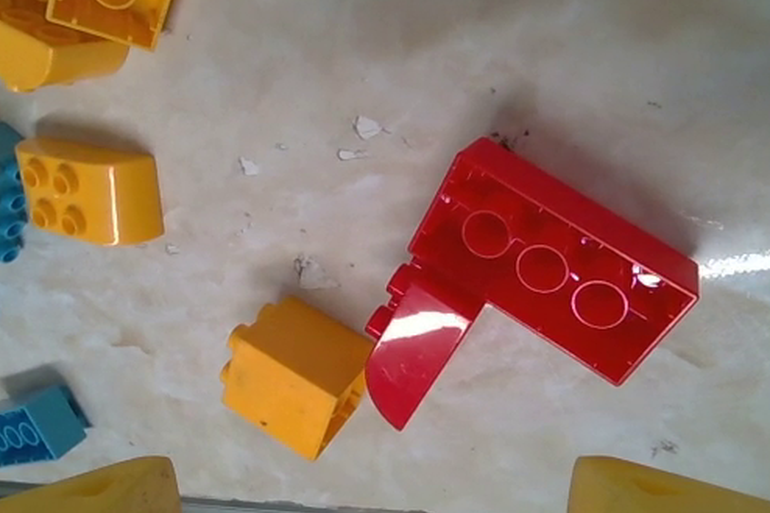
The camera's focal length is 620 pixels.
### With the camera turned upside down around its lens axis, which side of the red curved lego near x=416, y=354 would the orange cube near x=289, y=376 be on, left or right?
right

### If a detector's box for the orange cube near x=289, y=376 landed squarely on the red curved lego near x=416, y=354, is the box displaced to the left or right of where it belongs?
right

